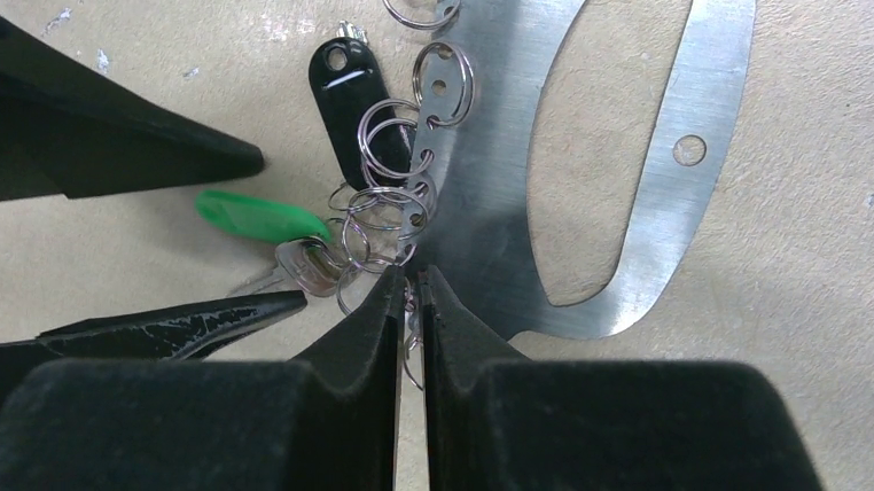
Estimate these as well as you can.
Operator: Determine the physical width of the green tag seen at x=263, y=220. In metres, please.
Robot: Approximately 0.013m
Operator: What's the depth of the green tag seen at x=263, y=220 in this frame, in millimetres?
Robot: Approximately 163mm
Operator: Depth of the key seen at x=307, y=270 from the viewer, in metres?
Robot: Approximately 0.164m
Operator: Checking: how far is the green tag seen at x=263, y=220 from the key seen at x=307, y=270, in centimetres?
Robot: Approximately 2.2cm
